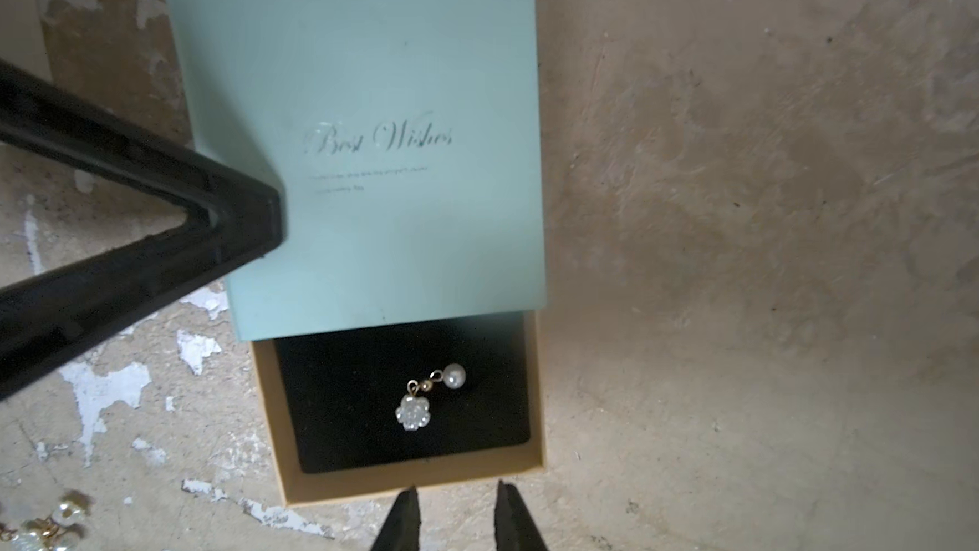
* **the sleeve at pixel (376, 197) depth (centimeters):** 10
* **alignment offset from the gripper's centerline to the sleeve at pixel (376, 197) (centimeters; count right and up as positive):** (-2, 6)
